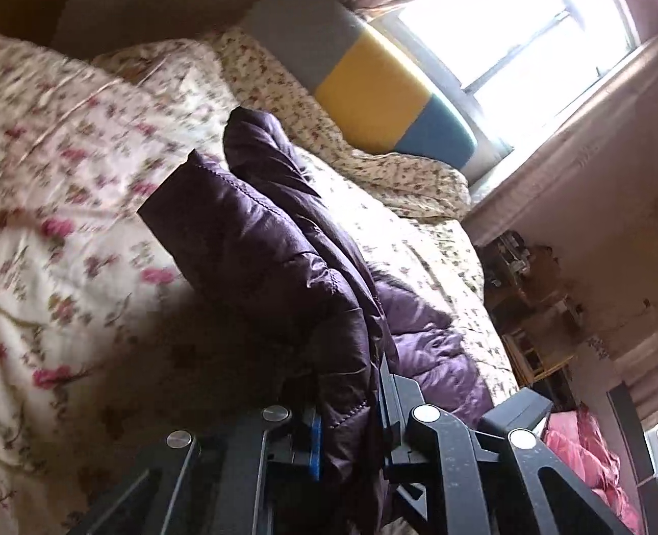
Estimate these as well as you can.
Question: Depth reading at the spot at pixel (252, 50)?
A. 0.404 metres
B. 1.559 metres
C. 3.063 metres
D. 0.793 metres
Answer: D

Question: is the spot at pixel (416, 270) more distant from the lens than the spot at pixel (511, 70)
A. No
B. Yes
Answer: A

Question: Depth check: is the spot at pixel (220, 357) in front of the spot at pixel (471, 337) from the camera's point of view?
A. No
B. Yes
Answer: B

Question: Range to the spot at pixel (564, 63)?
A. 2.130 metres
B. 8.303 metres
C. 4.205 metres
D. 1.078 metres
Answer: D

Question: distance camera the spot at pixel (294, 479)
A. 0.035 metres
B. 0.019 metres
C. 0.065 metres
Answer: C

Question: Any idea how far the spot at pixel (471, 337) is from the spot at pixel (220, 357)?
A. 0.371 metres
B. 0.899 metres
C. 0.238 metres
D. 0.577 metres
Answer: D

